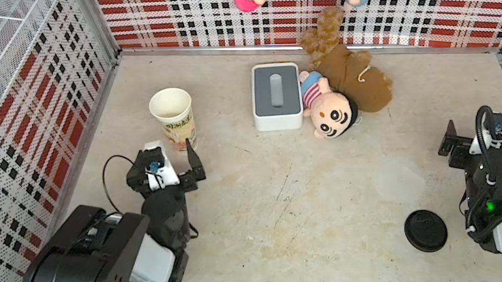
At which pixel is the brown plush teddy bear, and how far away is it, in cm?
(347, 70), 103.5 cm
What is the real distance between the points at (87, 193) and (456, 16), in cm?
107.5
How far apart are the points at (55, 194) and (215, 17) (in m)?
0.610
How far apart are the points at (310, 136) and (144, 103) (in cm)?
46.8
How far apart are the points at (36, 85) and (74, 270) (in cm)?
61.1
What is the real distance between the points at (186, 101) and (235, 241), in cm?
31.7
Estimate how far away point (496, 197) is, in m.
0.699
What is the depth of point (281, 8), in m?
1.184
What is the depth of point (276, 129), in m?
1.049
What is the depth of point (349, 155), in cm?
101.8
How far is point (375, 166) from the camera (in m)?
1.015
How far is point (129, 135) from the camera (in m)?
1.063
